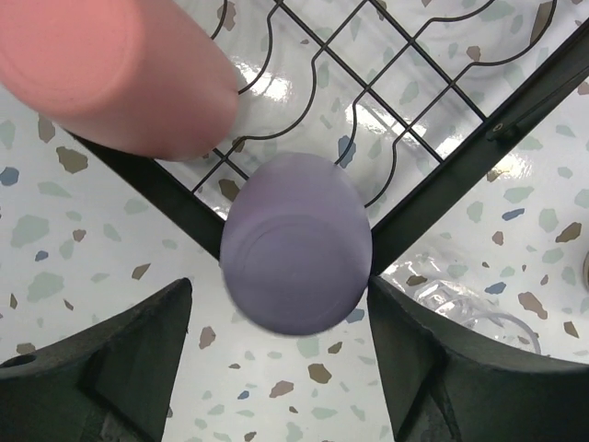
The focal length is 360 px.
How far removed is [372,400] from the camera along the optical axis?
29.4 centimetres

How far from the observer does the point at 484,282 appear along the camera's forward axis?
270mm

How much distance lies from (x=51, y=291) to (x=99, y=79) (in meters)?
0.23

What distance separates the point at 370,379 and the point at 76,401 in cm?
25.7

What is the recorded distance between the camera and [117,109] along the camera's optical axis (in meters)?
0.12

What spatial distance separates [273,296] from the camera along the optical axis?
128 millimetres

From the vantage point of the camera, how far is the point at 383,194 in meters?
0.25

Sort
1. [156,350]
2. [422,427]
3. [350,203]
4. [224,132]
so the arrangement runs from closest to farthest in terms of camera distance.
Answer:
1. [422,427]
2. [156,350]
3. [350,203]
4. [224,132]

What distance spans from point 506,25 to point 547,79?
0.06 meters

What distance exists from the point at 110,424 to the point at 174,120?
0.11 meters

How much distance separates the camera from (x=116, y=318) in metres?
0.10

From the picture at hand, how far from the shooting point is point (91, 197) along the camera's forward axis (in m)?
0.26

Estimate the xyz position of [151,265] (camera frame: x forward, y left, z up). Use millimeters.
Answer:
(267, 111, -31)

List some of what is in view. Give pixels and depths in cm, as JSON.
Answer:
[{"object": "red-pink cup", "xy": [111, 75], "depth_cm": 11.2}, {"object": "lavender cup", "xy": [296, 241], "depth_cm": 12.3}]

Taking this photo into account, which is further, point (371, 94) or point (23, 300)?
point (23, 300)

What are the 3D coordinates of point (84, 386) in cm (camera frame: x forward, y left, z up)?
(7.3, 4.5, -3.4)

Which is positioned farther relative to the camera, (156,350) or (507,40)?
(507,40)

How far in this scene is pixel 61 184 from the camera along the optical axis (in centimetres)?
25.4
